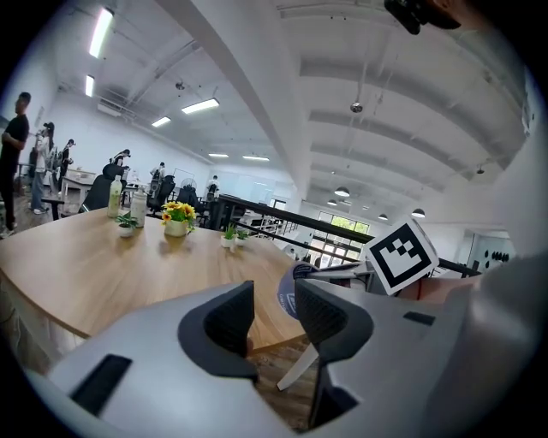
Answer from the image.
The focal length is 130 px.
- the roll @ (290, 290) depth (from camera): 0.16 meters
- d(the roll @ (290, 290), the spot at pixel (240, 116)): 4.55 meters
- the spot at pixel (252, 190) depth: 5.44 meters
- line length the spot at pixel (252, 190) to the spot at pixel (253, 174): 0.81 meters
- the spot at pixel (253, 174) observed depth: 5.61 meters
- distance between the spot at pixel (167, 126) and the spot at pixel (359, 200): 8.77 meters
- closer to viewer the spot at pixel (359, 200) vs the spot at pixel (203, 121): The spot at pixel (203, 121)
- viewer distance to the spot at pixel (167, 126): 3.49 meters
